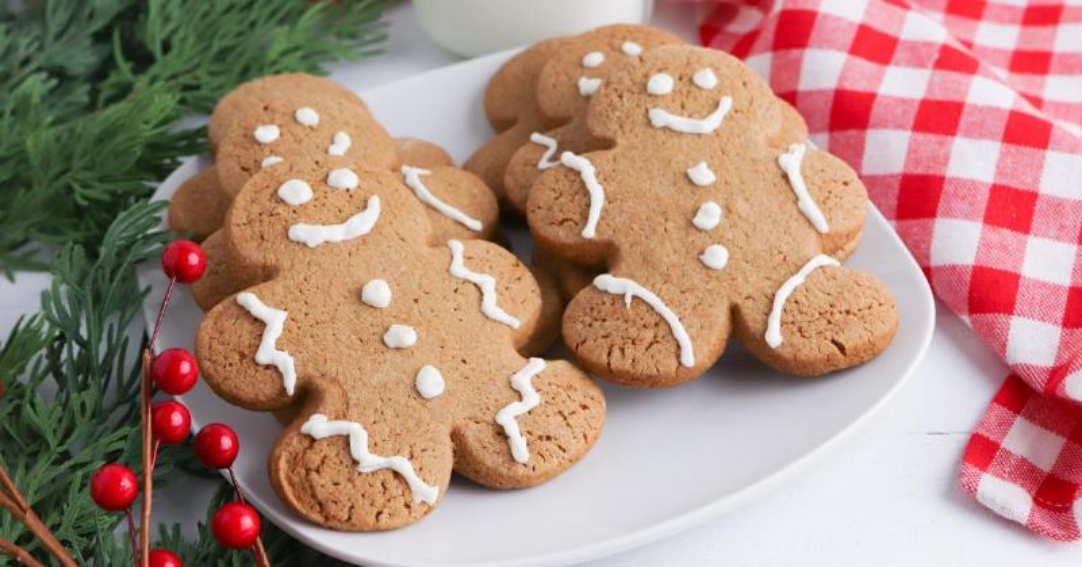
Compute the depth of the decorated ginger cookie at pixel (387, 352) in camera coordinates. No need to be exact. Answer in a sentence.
The camera sees the decorated ginger cookie at pixel (387, 352) at a depth of 393 mm.
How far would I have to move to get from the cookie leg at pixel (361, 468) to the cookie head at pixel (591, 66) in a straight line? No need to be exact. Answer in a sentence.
Going straight from the cookie leg at pixel (361, 468) to the cookie head at pixel (591, 66) covers 133 mm.
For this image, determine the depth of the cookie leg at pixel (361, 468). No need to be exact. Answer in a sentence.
From the lens, the cookie leg at pixel (361, 468) is about 377 mm away.
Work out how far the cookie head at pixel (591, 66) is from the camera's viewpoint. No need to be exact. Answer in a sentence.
From where the picture was taken, the cookie head at pixel (591, 66) is about 463 mm away.
